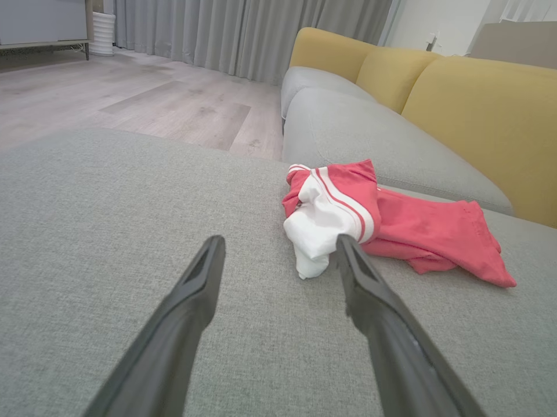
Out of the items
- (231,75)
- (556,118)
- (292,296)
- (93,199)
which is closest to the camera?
(292,296)

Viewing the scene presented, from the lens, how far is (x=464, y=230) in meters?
0.32

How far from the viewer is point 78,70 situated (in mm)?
2090

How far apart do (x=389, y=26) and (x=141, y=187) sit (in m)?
3.60

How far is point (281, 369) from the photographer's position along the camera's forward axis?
17.1 centimetres

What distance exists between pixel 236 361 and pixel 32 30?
2.57m

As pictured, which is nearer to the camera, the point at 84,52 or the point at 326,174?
the point at 326,174

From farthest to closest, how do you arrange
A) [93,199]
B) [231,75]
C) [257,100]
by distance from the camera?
[231,75] → [257,100] → [93,199]

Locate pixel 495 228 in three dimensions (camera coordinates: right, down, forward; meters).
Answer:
(0.320, 0.029, 0.408)

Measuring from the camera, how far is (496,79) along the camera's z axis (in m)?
0.95

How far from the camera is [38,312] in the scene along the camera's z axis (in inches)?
6.58

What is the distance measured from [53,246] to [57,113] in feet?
5.01

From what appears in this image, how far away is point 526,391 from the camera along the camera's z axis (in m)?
0.19

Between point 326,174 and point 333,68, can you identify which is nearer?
point 326,174

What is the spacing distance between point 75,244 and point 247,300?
140 mm

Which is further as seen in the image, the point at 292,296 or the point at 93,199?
the point at 93,199

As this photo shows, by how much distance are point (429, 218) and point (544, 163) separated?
0.65 m

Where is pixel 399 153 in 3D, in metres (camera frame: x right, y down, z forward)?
(0.308, -0.139, 0.724)

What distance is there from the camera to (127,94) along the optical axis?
1858mm

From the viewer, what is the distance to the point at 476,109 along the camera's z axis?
1002 mm

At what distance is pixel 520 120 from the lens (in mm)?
798

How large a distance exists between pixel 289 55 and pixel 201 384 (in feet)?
12.32

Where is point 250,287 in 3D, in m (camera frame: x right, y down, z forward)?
(-0.021, 0.061, 0.215)
